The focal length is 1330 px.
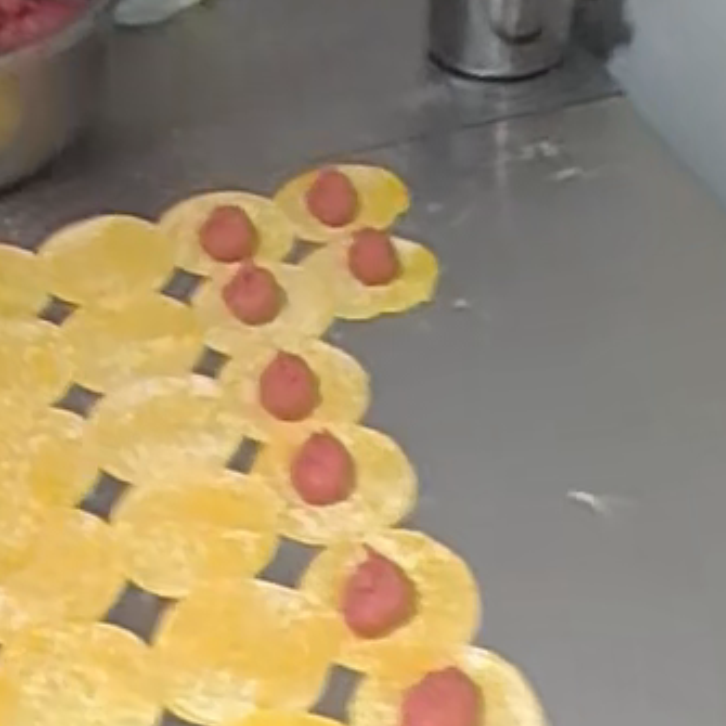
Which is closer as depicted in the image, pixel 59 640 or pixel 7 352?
pixel 59 640

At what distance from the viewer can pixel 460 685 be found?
0.598 metres

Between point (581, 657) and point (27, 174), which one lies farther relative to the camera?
point (27, 174)

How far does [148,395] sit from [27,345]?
0.088 meters

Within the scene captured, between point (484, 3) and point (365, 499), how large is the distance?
48.7cm

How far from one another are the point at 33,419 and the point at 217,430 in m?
0.105

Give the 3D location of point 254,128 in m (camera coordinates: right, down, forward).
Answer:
(-0.089, -0.191, 1.086)

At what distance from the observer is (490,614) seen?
68.2cm

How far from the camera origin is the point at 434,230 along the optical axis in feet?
2.798

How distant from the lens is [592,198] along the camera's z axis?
2.758ft

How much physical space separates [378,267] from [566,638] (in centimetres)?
28.3

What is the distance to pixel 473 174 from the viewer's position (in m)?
0.916

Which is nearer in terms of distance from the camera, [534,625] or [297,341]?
[534,625]

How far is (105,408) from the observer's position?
0.747m

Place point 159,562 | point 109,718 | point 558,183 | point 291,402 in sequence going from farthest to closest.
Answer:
1. point 558,183
2. point 291,402
3. point 159,562
4. point 109,718

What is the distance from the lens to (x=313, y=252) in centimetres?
84.4

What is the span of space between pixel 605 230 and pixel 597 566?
218 millimetres

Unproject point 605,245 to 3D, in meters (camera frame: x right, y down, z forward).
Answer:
(0.142, -0.069, 0.792)

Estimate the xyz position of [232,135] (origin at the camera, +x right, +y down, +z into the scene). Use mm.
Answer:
(-105, -183, 1069)

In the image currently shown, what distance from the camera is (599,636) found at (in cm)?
65.8

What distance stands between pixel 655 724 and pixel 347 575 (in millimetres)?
158

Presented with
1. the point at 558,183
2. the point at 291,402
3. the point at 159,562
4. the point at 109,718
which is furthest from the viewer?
the point at 558,183

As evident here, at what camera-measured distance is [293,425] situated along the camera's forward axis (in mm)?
723
